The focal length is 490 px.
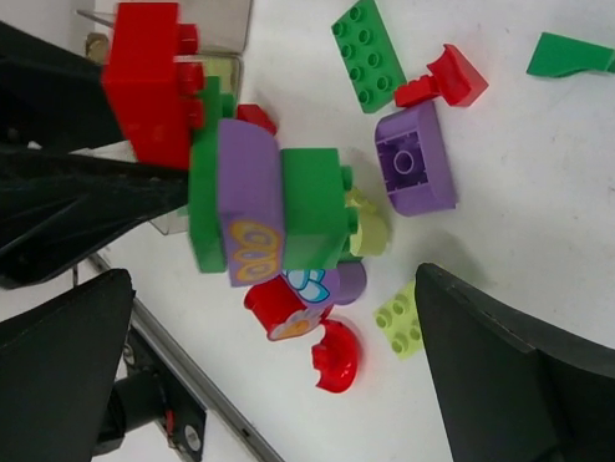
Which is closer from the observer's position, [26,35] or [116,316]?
[116,316]

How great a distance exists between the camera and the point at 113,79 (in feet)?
0.424

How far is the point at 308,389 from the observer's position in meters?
0.411

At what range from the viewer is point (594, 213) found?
0.230m

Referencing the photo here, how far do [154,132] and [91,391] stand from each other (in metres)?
0.076

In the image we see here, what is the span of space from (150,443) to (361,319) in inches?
19.72

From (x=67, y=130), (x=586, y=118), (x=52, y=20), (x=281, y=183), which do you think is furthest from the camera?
(x=52, y=20)

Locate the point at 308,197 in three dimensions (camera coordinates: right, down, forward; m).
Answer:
(0.000, -0.011, 0.157)

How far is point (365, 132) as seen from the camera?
31.9 centimetres

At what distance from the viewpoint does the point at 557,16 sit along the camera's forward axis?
0.226 meters

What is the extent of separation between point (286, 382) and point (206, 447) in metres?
0.203

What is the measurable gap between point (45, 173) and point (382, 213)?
0.705 ft

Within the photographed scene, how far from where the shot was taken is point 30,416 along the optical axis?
9.1 centimetres

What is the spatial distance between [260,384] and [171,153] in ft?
1.137

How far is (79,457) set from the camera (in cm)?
11.2

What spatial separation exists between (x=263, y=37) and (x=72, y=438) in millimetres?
333

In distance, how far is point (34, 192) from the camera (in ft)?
0.507

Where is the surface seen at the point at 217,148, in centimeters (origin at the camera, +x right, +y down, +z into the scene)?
(-2.9, -2.6, 15.6)

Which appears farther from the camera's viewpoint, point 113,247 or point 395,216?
point 113,247

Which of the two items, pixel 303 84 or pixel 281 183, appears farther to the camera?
pixel 303 84

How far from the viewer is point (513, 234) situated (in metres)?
0.260

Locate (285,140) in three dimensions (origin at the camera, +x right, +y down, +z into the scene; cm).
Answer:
(-1.7, -7.0, 37.7)

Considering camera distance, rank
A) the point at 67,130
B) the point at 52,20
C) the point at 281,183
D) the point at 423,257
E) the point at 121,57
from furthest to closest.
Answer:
the point at 52,20
the point at 423,257
the point at 67,130
the point at 281,183
the point at 121,57
